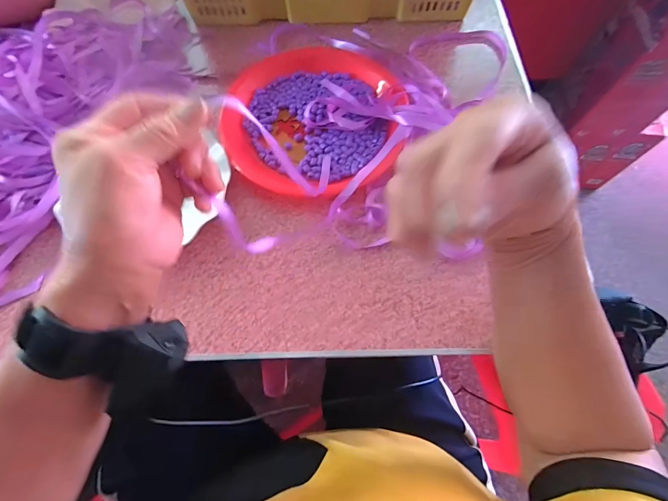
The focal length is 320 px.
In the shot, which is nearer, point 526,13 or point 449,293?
point 449,293

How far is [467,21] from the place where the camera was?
0.508 meters

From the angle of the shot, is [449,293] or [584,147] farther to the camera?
[584,147]

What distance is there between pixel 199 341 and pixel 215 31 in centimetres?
47.1

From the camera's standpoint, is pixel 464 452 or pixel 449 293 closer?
pixel 449 293

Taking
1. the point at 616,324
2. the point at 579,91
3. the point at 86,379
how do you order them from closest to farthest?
1. the point at 86,379
2. the point at 616,324
3. the point at 579,91

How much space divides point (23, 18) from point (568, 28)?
1.214 m

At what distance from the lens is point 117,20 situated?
1.608ft

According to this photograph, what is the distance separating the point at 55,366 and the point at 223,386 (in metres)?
0.313

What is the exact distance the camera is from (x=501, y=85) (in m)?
0.440

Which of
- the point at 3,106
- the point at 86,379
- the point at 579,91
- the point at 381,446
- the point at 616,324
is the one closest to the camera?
the point at 86,379

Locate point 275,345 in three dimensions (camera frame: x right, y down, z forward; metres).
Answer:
(-0.058, 0.093, 0.316)

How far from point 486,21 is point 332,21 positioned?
23.7cm

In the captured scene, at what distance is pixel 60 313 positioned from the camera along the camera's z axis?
18.2 cm

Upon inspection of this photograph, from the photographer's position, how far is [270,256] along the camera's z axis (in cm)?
35.2

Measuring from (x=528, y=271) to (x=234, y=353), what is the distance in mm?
263

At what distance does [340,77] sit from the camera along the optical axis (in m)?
0.438

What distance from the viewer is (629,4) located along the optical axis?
0.777 meters

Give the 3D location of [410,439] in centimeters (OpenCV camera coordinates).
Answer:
(8.3, 20.5, 34.9)

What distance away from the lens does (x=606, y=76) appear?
2.751ft

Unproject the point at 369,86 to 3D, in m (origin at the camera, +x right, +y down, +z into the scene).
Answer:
(0.047, -0.217, 0.425)

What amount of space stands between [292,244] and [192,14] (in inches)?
16.04

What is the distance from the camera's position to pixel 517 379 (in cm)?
25.8
